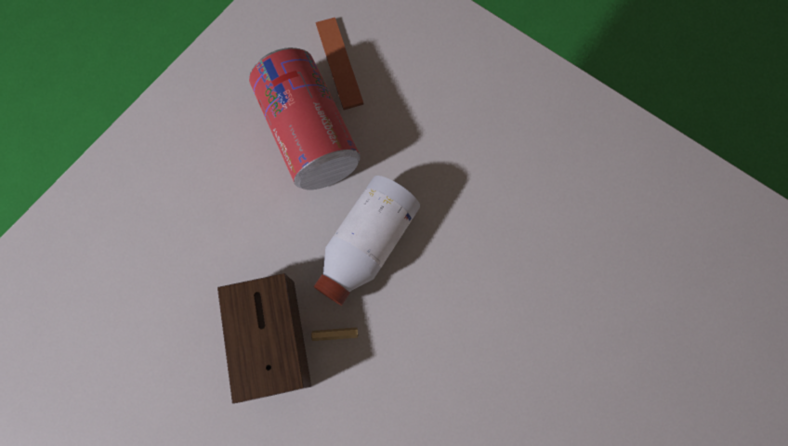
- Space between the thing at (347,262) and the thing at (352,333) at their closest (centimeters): 2.4
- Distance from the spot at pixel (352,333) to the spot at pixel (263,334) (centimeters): 8.1
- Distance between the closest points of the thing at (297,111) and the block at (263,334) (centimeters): 8.3
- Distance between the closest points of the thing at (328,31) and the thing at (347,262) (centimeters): 9.1
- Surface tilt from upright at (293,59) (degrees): 67
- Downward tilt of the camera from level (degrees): 74
